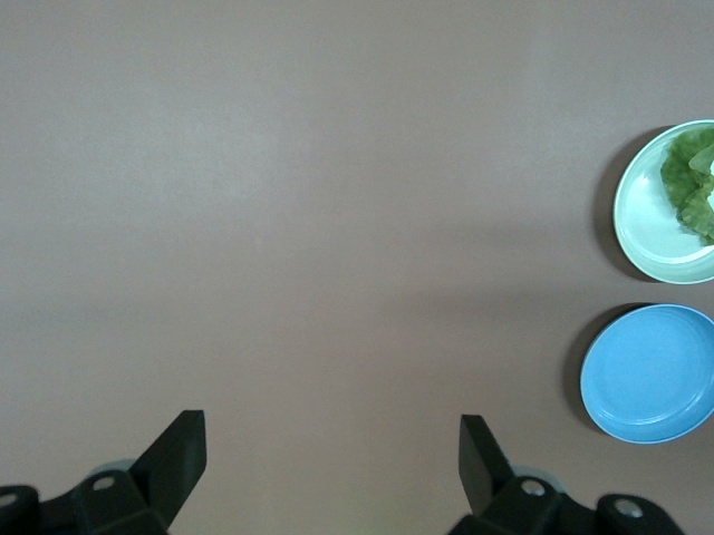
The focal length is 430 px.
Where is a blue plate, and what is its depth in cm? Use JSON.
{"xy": [648, 367], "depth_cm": 58.0}
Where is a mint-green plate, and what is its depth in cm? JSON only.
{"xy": [658, 244], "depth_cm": 55.0}
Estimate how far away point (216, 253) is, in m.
0.552
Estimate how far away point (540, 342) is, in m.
0.579
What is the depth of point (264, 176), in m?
0.535
